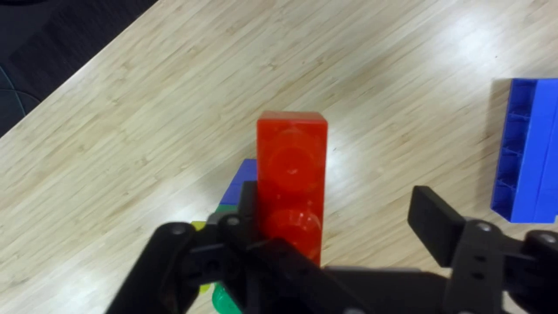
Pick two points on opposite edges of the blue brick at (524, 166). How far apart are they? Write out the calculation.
True size ≈ 12.6 cm
Opposite edges: (524, 79), (524, 222)
Apparent size = 222 - 79 = 143 px
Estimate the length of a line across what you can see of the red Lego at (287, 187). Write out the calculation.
True size ≈ 3.0 cm
Opposite edges: (257, 186), (324, 189)
Apparent size = sqrt((324 - 257)^2 + (189 - 186)^2) = 67 px
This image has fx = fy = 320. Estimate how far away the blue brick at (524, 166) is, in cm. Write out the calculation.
Depth = focal length * true size / apparent size = 320 * 12.6 / 143 = 28.2 cm
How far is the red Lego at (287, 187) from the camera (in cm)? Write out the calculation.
Depth = focal length * true size / apparent size = 320 * 3.0 / 67 = 14.3 cm
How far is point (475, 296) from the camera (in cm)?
7.6
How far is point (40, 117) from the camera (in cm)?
31.2
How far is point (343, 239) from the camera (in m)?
0.336
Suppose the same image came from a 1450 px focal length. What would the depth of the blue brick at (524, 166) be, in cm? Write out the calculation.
Depth = focal length * true size / apparent size = 1450 * 12.6 / 143 = 127.8 cm
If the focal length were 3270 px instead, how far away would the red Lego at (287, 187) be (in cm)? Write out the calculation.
Depth = focal length * true size / apparent size = 3270 * 3.0 / 67 = 146.4 cm
